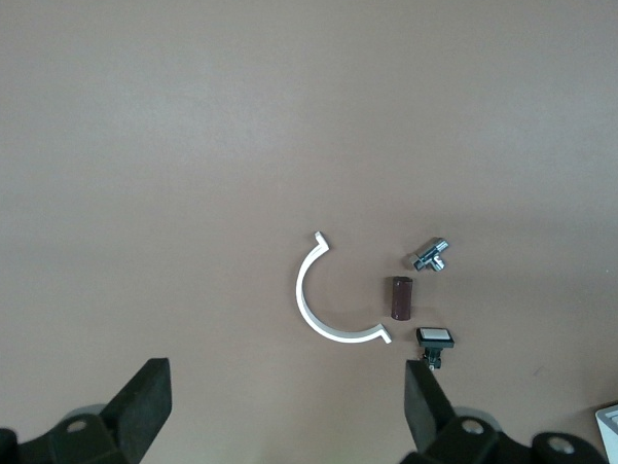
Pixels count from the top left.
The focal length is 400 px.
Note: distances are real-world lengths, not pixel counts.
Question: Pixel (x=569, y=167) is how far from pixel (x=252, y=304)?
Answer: 51 centimeters.

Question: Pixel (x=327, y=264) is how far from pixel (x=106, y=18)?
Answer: 48 centimeters.

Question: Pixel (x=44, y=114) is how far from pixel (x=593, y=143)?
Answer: 80 centimeters.

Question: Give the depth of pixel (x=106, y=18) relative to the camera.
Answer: 56 centimeters.

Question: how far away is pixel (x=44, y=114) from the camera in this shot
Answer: 59 centimeters.

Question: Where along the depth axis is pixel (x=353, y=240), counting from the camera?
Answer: 60 centimeters.

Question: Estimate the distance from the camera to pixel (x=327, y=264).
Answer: 61 centimeters.

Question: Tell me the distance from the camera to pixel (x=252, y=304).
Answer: 63 centimeters.

